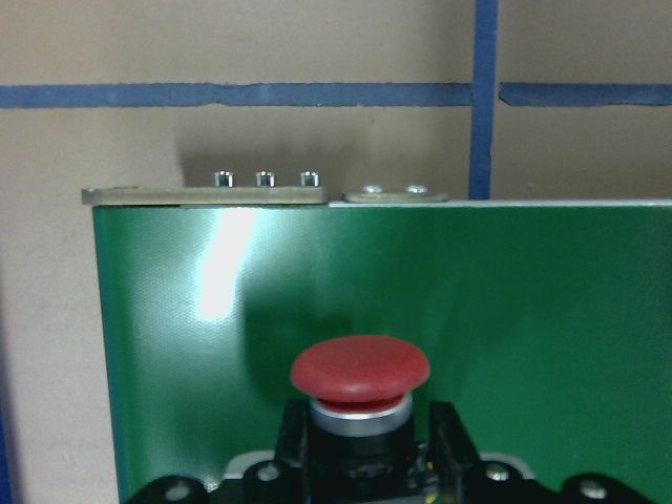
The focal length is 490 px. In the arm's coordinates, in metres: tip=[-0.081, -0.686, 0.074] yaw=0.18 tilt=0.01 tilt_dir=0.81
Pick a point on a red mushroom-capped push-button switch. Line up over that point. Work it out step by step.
Red mushroom-capped push-button switch: pixel (361, 365)
Spot straight below the gripper: (376, 428)
Offset right in the picture ~ -0.006 m
Offset up in the picture ~ 0.028 m
Picture right, in the arm's axes = (cos(yaw), sin(yaw)) = (cos(0.18), sin(0.18)) = (0.984, 0.179)
Picture up, in the arm's axes = (-sin(yaw), cos(yaw)) = (-0.179, 0.984)
Move = offset right * picture right + offset up * picture up = -0.006 * (0.984, 0.179) + 0.028 * (-0.179, 0.984) = (-0.011, 0.026) m
New position = tip + move = (-0.081, -0.686) + (-0.011, 0.026) = (-0.092, -0.660) m
Length of the move = sqrt((-0.011)**2 + 0.026**2) = 0.028 m
Lined up to begin with (within 0.02 m)? 0.028 >= 0.02, so no
